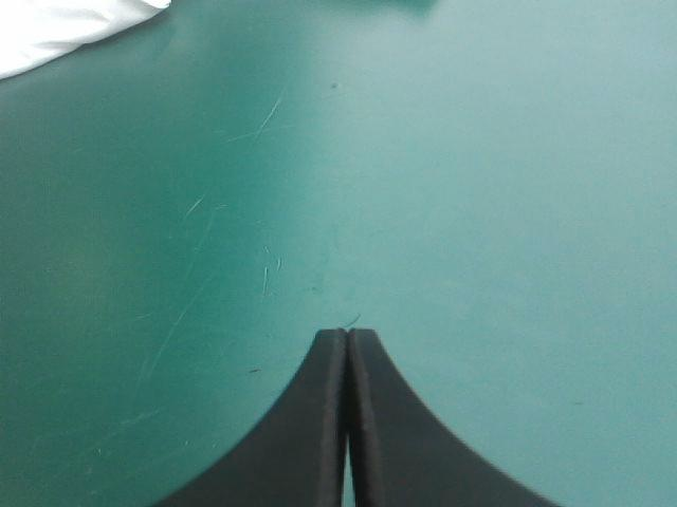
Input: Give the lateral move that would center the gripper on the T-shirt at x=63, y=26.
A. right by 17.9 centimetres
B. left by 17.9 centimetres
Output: B
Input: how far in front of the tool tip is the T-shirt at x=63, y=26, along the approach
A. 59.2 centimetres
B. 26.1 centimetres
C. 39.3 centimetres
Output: B
